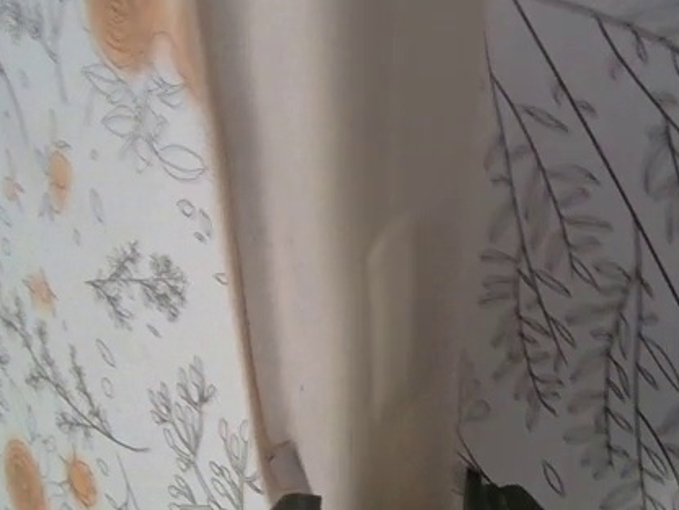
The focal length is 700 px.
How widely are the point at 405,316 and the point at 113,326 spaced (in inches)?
4.62

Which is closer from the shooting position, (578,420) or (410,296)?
(578,420)

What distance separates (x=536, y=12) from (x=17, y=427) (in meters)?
0.262

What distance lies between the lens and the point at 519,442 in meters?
0.117

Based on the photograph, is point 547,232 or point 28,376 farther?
point 28,376

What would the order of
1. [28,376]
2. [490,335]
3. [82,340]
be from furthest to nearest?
[28,376] → [82,340] → [490,335]

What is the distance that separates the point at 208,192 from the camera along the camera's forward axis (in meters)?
0.172

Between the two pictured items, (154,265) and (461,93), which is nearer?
(461,93)

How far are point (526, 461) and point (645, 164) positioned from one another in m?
0.053

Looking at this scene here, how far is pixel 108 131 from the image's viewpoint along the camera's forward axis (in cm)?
20.1

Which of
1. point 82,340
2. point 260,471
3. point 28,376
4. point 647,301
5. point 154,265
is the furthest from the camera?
point 28,376

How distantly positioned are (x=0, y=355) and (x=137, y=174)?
138 mm

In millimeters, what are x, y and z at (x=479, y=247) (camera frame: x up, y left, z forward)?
(1, -24, 118)

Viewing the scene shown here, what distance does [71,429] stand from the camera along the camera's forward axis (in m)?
0.250

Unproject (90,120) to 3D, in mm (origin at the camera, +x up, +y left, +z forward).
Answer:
(39, 71, 209)

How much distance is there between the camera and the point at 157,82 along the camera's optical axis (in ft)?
0.595

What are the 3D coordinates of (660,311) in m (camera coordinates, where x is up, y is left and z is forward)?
(-0.008, -0.046, 0.096)

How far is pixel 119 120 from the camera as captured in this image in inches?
7.75

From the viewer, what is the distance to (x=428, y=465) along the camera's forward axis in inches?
5.04

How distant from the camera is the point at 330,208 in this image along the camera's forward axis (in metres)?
0.142

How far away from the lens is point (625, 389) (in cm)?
10.2

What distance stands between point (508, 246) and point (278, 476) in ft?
0.288

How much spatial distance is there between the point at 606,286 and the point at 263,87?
8.5cm
